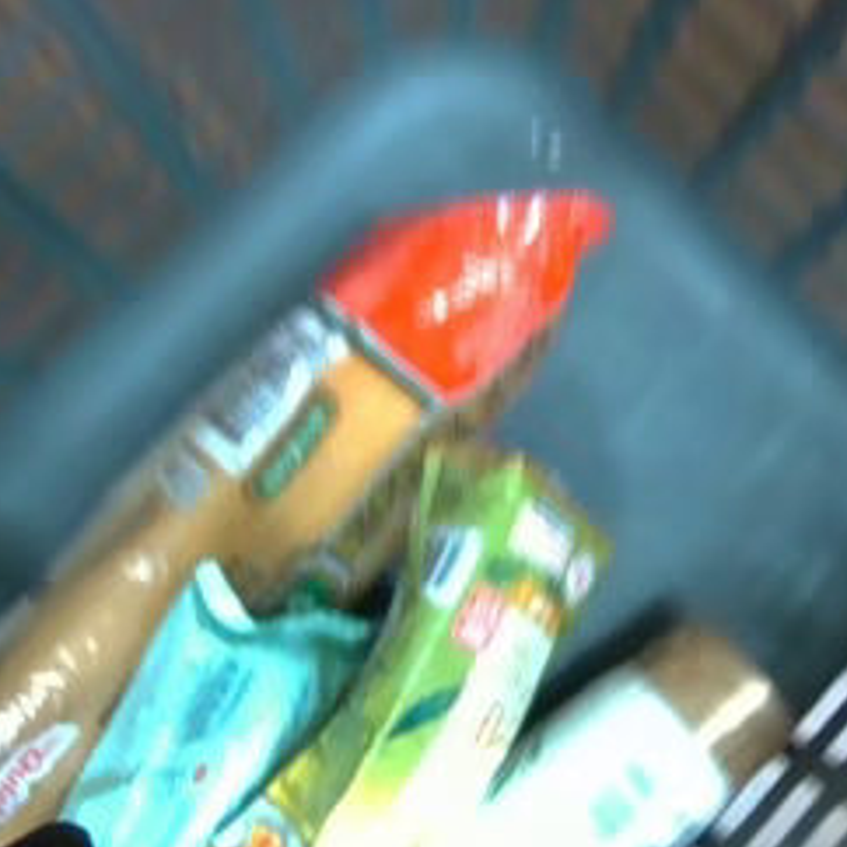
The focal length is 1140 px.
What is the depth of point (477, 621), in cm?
28.6
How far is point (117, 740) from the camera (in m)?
0.284
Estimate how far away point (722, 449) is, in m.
0.364
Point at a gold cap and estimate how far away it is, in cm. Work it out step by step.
Location: (701, 673)
Edge pixels: (670, 633), (772, 757)
Size in the image = sqrt((772 - 670)^2 + (757 - 633)^2) = 161 px
Physical size: about 4.6 cm
Depth = focal length * physical size / size in the image = 1140 * 4.6 / 161 = 32.6 cm
